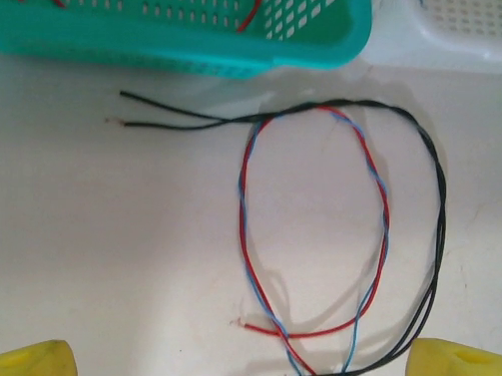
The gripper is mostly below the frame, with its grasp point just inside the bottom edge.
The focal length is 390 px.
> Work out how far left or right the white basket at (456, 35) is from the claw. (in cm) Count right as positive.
13
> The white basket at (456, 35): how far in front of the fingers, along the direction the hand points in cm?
20
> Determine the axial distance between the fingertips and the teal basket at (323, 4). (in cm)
21
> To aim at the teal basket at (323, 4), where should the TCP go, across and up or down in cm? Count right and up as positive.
[5, 8]
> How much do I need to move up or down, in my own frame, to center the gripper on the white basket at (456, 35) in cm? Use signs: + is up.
7
